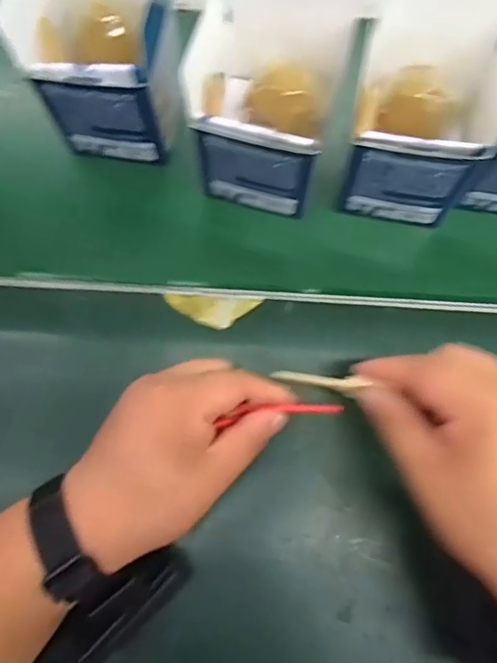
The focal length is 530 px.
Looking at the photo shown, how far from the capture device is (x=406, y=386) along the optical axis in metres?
0.281

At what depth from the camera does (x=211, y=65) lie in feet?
1.073

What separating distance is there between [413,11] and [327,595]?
1.199 ft

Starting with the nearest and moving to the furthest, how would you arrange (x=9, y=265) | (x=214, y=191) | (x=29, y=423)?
1. (x=214, y=191)
2. (x=29, y=423)
3. (x=9, y=265)

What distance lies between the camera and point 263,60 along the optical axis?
13.97 inches

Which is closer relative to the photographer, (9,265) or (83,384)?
(83,384)

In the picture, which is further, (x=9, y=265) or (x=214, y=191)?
(x=9, y=265)

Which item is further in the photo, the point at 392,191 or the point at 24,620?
the point at 392,191

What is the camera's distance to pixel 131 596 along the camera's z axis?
0.980ft

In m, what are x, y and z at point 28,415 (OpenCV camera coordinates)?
(-0.185, 0.069, 0.448)

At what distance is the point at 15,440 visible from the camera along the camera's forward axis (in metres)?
0.445

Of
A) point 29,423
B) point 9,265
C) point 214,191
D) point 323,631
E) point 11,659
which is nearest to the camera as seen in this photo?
point 11,659

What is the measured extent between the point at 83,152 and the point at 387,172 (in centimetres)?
23.7

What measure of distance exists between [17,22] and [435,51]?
266 millimetres

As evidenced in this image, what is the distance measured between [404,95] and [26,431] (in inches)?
15.23

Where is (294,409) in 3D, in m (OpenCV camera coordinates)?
(0.028, 0.047, 0.327)

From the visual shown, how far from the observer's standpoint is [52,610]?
0.301 metres

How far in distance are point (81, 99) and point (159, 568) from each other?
0.301 meters

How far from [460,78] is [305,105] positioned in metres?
0.107

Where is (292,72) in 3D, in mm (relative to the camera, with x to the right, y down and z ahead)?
(27, -161, 320)

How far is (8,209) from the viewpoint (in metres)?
0.575

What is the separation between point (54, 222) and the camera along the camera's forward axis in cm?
61.4

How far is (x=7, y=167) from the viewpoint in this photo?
0.553 m
